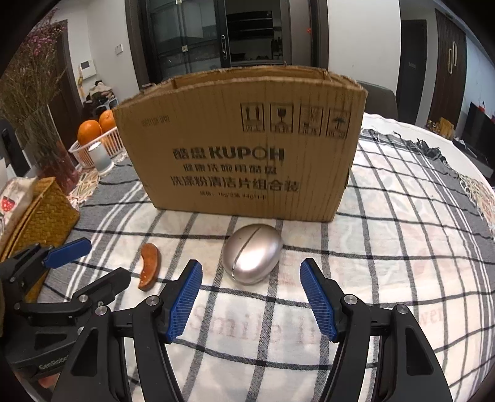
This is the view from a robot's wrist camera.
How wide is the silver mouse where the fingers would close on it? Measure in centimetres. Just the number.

5.9

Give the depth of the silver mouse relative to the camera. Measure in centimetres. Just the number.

16.0

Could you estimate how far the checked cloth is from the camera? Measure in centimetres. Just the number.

17.9

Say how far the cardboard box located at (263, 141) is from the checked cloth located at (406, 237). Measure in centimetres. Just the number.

20.8

